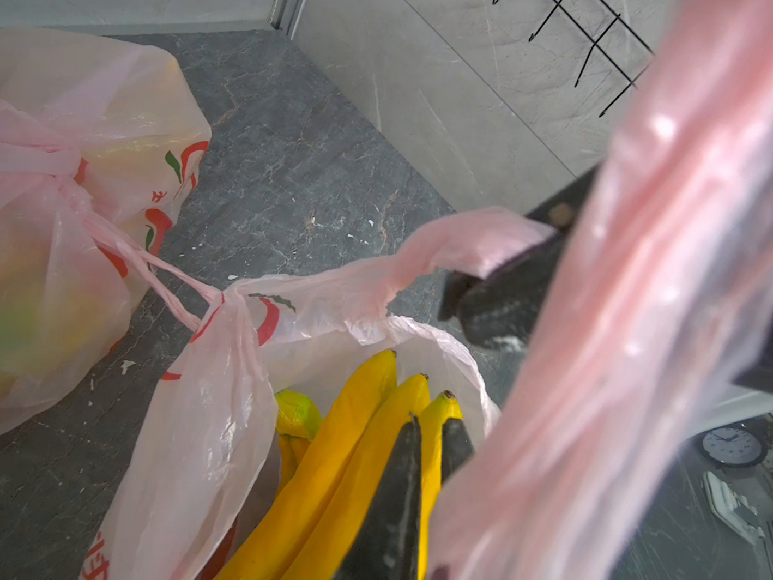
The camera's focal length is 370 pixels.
From the hand camera, give the pink plastic bag at (59,128)'s vertical offset from the gripper centerline. In metres, please. A rough figure will do. Answer: 0.04m up
For alignment with the pink plastic bag at (59,128), is a left correction of the hand required? True or false? Answer: true
How should the TCP move, along its own three axes, to reach the banana at (321,556) in metres? A rough figure will do. Answer: 0.03m left, then 0.04m down, then 0.00m back
Would the pink plastic bag at (59,128) remain out ahead of the end effector after it moves 0.08m forward? True or false? Answer: true
